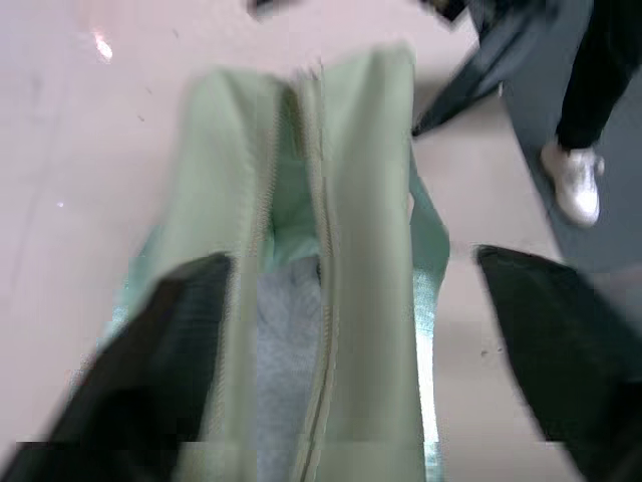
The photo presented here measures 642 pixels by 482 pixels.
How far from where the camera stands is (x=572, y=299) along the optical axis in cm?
6.8

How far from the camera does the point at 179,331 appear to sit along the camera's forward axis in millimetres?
69

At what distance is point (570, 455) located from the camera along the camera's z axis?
0.227 feet

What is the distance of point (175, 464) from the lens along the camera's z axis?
0.217 ft

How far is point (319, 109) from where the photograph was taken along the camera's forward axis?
13.1 centimetres

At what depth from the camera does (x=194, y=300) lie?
0.08 meters
